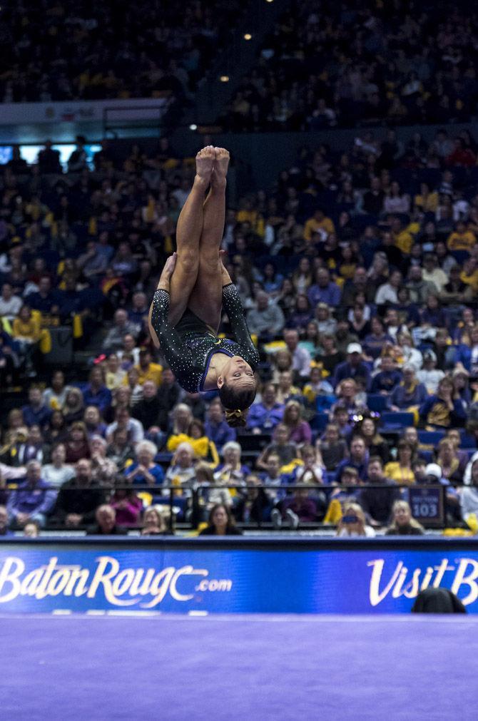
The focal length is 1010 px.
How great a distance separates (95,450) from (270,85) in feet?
30.1

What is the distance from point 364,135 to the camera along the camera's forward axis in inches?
600

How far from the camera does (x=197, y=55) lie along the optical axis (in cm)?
1831

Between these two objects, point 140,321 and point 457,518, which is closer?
point 457,518

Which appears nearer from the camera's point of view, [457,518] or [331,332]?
[457,518]

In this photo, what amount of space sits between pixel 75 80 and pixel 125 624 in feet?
49.5

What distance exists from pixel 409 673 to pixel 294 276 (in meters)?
8.72

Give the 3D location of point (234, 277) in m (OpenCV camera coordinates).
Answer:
(-0.06, -1.05, 12.65)

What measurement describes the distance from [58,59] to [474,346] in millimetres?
11634

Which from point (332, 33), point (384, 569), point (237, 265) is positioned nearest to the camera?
point (384, 569)

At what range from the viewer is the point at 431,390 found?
34.6ft

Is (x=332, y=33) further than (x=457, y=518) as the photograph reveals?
Yes

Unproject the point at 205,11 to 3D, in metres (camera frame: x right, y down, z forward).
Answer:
(-0.63, -6.62, 19.12)

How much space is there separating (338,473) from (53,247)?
750cm

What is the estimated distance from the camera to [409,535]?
8.20 meters

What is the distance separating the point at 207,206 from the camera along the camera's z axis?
5.77 m

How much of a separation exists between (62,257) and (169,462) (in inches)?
220

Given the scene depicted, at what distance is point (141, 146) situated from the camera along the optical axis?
54.3 ft

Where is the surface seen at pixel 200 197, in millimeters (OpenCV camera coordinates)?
(-213, -913, 5637)

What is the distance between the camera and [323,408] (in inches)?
415

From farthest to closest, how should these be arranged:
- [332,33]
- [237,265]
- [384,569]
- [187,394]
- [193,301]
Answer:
[332,33] > [237,265] > [187,394] > [384,569] > [193,301]

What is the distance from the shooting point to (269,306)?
12.0 meters

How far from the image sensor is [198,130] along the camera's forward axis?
648 inches
